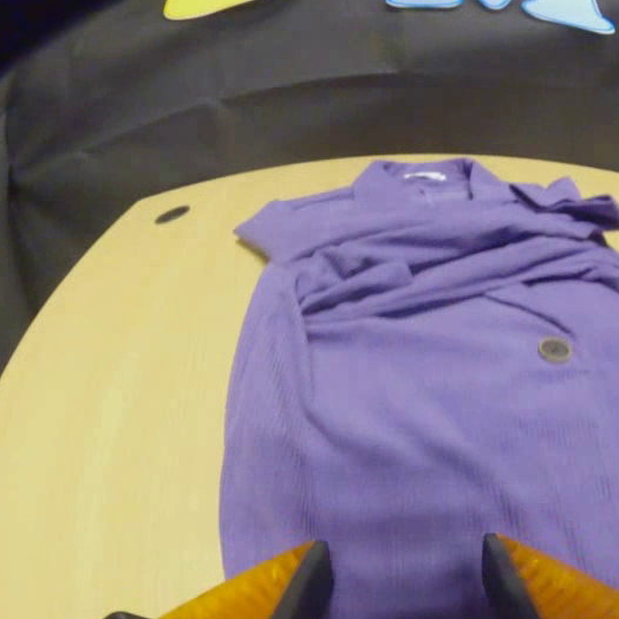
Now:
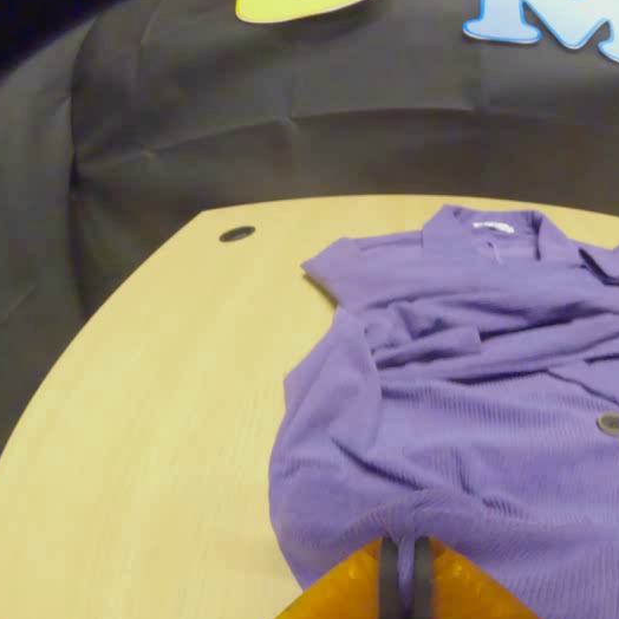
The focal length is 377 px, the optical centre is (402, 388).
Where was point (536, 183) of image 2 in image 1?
[468, 138]
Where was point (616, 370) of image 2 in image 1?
[556, 292]
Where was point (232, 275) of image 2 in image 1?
[168, 253]
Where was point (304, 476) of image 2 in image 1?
[243, 422]
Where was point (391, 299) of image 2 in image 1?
[318, 246]
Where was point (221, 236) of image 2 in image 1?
[157, 219]
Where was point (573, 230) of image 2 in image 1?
[506, 174]
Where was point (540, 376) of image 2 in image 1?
[476, 300]
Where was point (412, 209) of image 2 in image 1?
[343, 170]
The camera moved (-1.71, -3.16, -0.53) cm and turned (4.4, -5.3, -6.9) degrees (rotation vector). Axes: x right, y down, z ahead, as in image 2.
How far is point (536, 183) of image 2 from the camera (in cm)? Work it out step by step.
Same point in image 1: (468, 138)
Lens distortion: too large to triangulate
Depth ≈ 56.3 cm
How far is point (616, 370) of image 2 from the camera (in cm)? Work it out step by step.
Same point in image 1: (556, 292)
Lens distortion: too large to triangulate
Depth ≈ 28.2 cm
